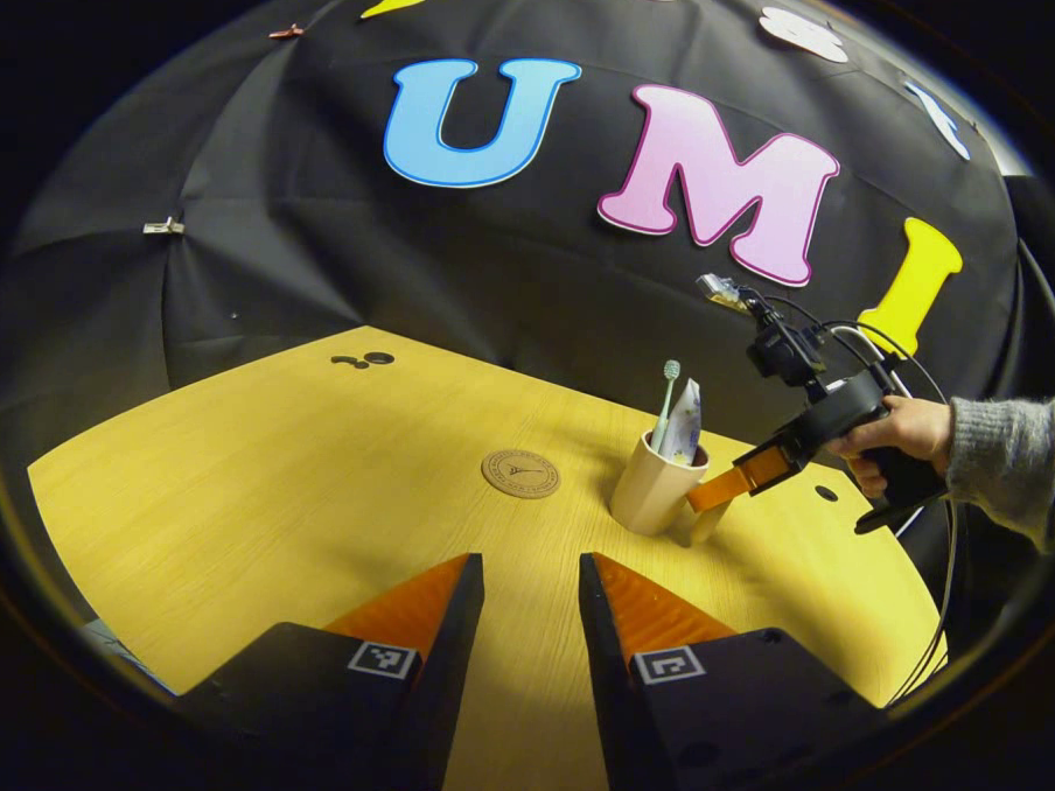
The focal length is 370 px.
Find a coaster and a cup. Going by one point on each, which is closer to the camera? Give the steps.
Coaster: pixel (519, 474), depth ~ 42.3 cm
Cup: pixel (651, 492), depth ~ 34.2 cm
Comparison: 34.2 < 42.3
Closer: cup
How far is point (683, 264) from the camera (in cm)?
50.5
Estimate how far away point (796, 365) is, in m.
0.260
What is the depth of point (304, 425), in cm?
37.9
